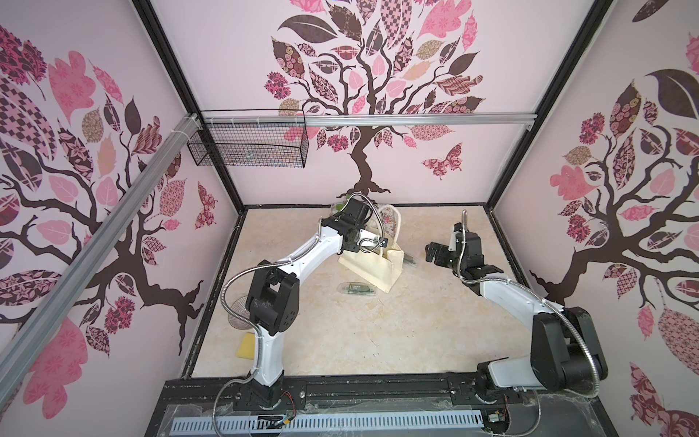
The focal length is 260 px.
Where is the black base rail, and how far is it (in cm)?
(383, 394), 76.3 cm
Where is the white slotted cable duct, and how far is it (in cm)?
(407, 417), 71.9 cm
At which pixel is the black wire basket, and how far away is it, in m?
(254, 133), 0.951 m
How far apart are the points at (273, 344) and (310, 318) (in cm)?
33.8
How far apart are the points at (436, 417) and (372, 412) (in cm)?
17.4
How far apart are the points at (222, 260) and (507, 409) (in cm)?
110.8
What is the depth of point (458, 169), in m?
1.160
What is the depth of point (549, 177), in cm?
91.0
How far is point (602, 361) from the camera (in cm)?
43.8
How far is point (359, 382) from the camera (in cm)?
78.0
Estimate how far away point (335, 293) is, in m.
0.954
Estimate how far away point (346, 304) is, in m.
0.927
